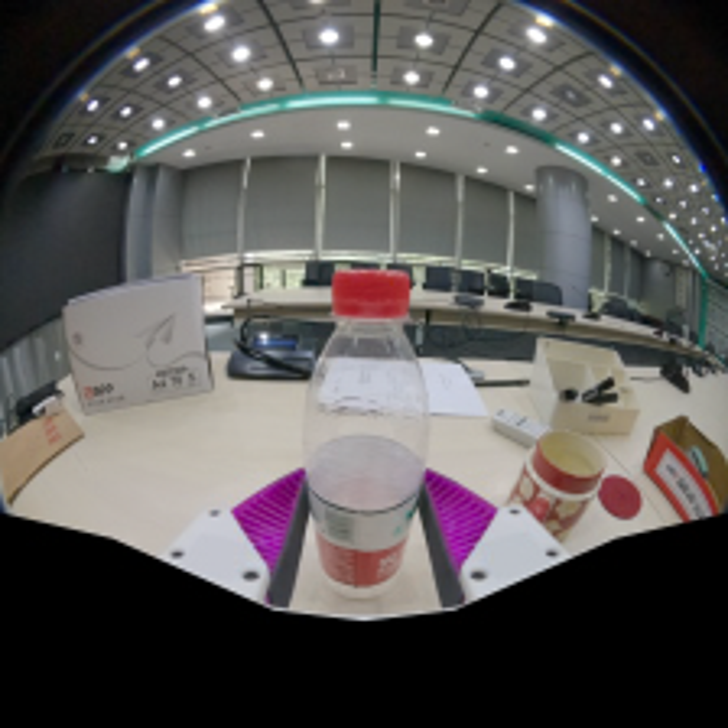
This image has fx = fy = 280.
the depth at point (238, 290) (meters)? 4.503 m
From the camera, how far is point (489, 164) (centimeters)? 363.6 cm
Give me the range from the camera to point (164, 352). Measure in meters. 0.413 m
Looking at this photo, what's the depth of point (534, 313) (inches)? 66.4 in
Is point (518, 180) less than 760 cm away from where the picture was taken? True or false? true
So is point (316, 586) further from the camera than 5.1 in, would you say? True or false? true
